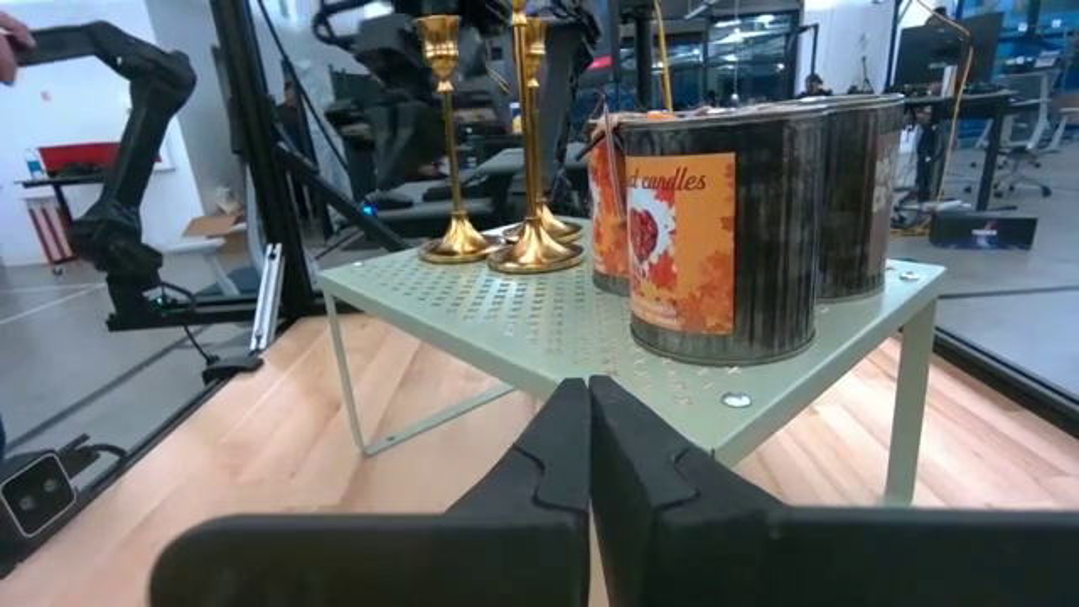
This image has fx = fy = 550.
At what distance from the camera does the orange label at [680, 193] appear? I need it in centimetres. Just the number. 17.1
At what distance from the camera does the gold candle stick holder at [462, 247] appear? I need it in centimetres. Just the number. 39.5
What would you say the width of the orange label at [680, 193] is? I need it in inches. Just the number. 1.4
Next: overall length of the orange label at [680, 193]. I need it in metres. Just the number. 0.057
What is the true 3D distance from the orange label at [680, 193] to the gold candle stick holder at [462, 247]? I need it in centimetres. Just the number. 24.5
